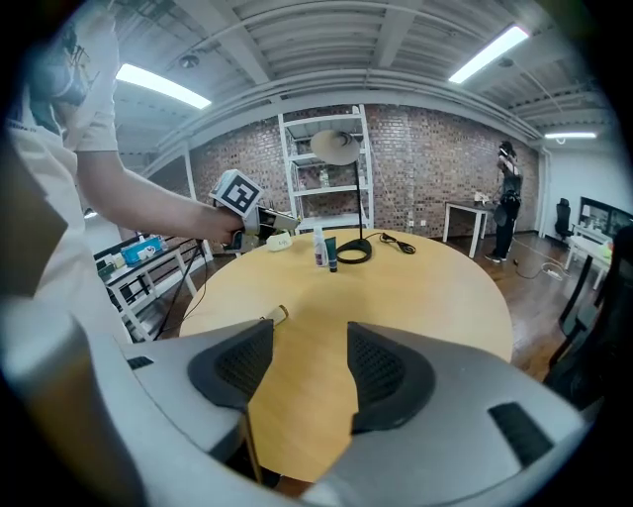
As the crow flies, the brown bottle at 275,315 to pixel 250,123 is 3.04 m.
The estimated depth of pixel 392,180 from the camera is 2.12 m.
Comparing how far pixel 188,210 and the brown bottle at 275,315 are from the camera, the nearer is pixel 188,210.
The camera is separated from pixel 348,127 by 1.70 m.
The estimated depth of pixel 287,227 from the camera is 0.34 m.
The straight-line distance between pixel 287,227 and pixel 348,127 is 2.18 m.
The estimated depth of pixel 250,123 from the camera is 2.01 m.
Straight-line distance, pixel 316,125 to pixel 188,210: 2.00 m.
